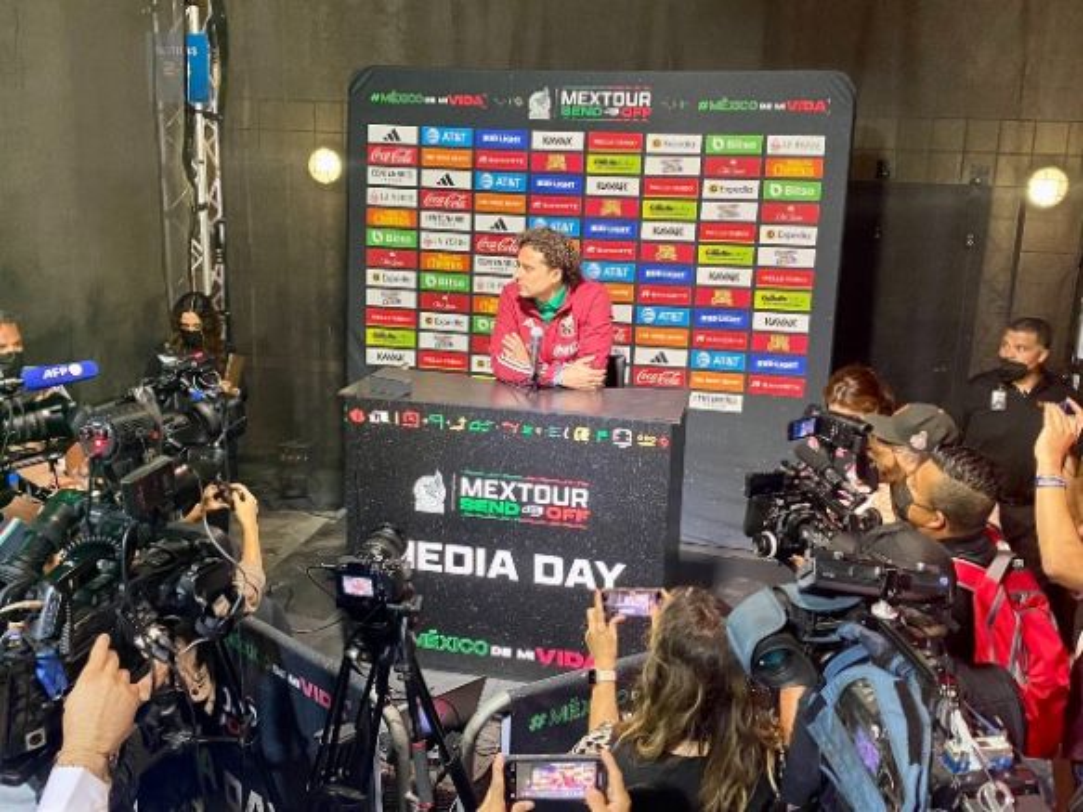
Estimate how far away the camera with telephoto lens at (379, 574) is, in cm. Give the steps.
Edges: (381, 526), (380, 623)
Real size across the line of sight ≈ 20.6 cm
Size in pixels = sqrt((381 - 380)^2 + (623 - 526)^2) = 97 px
Focal length ≈ 1000 px
Depth = focal length * real size / size in pixels = 1000 * 20.6 / 97 = 212.4 cm
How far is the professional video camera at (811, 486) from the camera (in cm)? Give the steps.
Edges: (802, 415), (801, 556)
Real size across the line of sight ≈ 31.2 cm
Size in pixels = sqrt((802 - 801)^2 + (556 - 415)^2) = 141 px
Depth = focal length * real size / size in pixels = 1000 * 31.2 / 141 = 221.3 cm
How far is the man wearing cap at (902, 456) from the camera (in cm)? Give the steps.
Edges: (897, 408), (897, 518)
Real size across the line of sight ≈ 27.5 cm
Size in pixels = 518 - 408 = 110 px
Depth = focal length * real size / size in pixels = 1000 * 27.5 / 110 = 250.0 cm
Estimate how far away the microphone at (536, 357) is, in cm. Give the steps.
Edges: (537, 325), (532, 381)
Real size across the line of sight ≈ 17.8 cm
Size in pixels = sqrt((537 - 532)^2 + (381 - 325)^2) = 56 px
Depth = focal length * real size / size in pixels = 1000 * 17.8 / 56 = 317.9 cm
